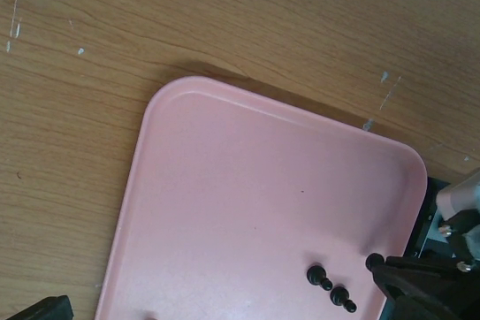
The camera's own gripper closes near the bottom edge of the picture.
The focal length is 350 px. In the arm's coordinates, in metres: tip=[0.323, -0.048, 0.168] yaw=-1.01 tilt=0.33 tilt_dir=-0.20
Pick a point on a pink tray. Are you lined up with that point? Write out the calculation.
Pink tray: at (252, 187)
Going straight down, the gripper lands at: (181, 202)
Gap right in the image ~ 0.052 m
Gap up in the image ~ 0.008 m
Image right, in the arm's axes = (cos(yaw), sin(yaw)) = (cos(-1.01), sin(-1.01)) = (0.532, -0.847)
Image up, in the arm's axes = (-sin(yaw), cos(yaw)) = (0.847, 0.532)
Move = gap right * image right + gap up * image up = 0.052 * (0.532, -0.847) + 0.008 * (0.847, 0.532) = (0.034, -0.040) m
Target = tip + move = (0.323, -0.048) + (0.034, -0.040) = (0.357, -0.088) m
Length of the move = sqrt(0.034**2 + (-0.040)**2) = 0.052 m
Lined up (within 0.02 m)? 0.052 >= 0.02, so no
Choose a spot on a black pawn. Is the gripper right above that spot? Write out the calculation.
Black pawn: at (316, 278)
Going straight down, the gripper lands at: (181, 202)
Gap right in the image ~ 0.103 m
Gap up in the image ~ -0.066 m
Image right, in the arm's axes = (cos(yaw), sin(yaw)) = (cos(-1.01), sin(-1.01)) = (0.532, -0.847)
Image up, in the arm's axes = (-sin(yaw), cos(yaw)) = (0.847, 0.532)
Move = gap right * image right + gap up * image up = 0.103 * (0.532, -0.847) + (-0.066) * (0.847, 0.532) = (-0.001, -0.122) m
Target = tip + move = (0.323, -0.048) + (-0.001, -0.122) = (0.322, -0.170) m
Length of the move = sqrt((-0.001)**2 + (-0.122)**2) = 0.122 m
Lined up (within 0.02 m)? 0.122 >= 0.02, so no
